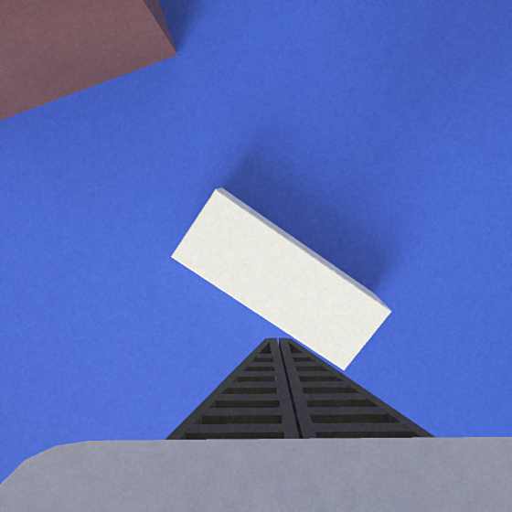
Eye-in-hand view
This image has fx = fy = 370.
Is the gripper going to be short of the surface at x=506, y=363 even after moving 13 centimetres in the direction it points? No
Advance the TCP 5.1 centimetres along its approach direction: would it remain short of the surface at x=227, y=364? Yes
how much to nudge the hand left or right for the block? 0.5 centimetres right
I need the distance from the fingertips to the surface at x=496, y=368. 15.8 centimetres
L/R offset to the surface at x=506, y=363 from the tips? 13.6 centimetres right
